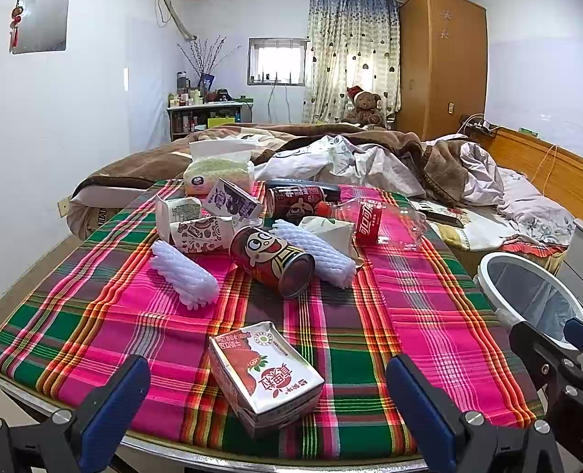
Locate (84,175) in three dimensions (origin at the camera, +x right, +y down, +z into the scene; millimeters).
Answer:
(-1185, -410, 1319)

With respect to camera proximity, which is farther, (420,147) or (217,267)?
(420,147)

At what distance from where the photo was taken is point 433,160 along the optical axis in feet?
3.29

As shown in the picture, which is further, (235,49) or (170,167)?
(235,49)

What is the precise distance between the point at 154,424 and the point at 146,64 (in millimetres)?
2426

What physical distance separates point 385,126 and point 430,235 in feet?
7.98

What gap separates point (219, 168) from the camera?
1.752 feet

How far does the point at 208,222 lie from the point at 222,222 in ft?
0.06

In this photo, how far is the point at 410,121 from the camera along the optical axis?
84.54 inches

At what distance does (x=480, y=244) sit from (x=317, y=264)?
0.71 metres

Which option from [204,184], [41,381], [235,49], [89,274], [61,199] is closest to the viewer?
[41,381]

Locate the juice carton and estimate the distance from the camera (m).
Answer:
(265, 375), 0.157 m

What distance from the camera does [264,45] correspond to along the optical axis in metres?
2.36

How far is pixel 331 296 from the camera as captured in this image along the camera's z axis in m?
0.29

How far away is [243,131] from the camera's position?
1.69 m

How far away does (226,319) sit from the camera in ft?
0.81

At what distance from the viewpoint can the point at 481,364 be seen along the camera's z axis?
0.21 m

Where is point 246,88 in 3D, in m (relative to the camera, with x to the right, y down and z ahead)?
(-0.404, -1.487, 2.526)
